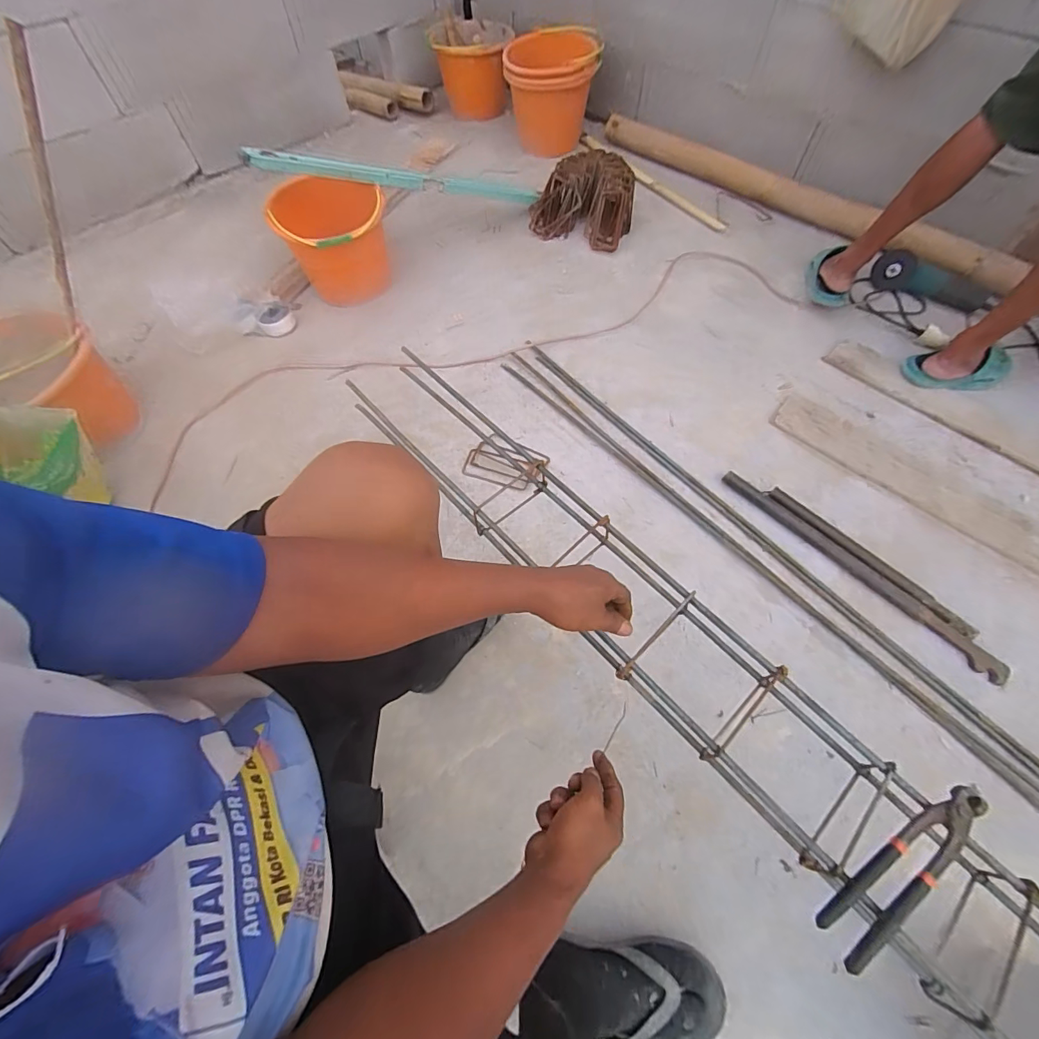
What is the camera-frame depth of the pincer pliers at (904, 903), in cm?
44.4
